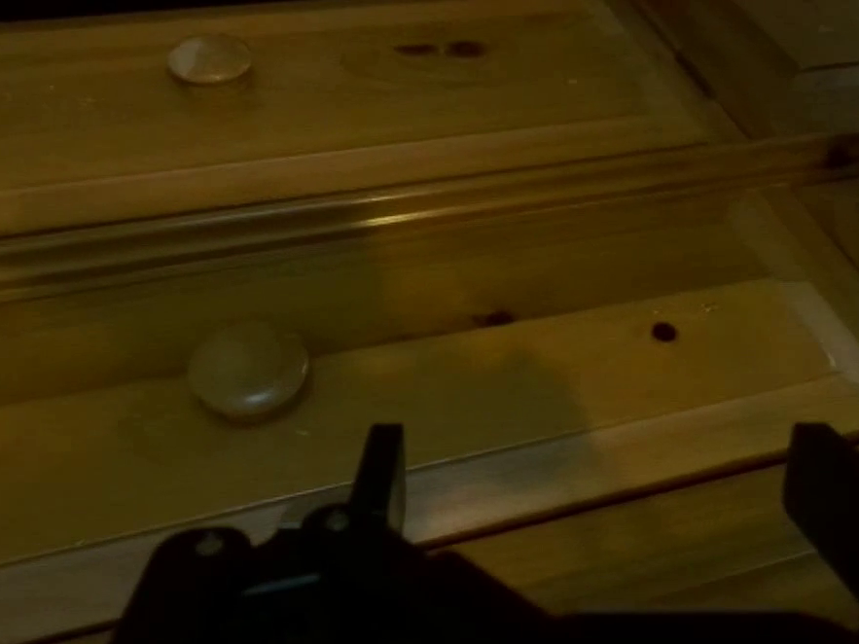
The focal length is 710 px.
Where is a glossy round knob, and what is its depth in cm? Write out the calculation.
Pixel: (211, 56)
Opposite edges: (167, 59), (251, 59)
Size in pixels = 251 - 167 = 84 px
Physical size ≈ 4.5 cm
Distance from the camera = focal length · physical size / size in pixels = 710 · 4.5 / 84 = 38.0 cm
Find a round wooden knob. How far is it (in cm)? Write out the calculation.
Pixel: (250, 361)
Opposite edges: (198, 399), (299, 338)
Size in pixels = √((299 - 198)² + (399 - 338)²) = 118 px
Physical size ≈ 4.5 cm
Distance from the camera = focal length · physical size / size in pixels = 710 · 4.5 / 118 = 27.1 cm
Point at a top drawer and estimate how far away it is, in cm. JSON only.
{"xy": [25, 127], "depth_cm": 36.6}
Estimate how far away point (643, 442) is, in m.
0.282
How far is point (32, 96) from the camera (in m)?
0.382
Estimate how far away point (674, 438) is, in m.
0.284
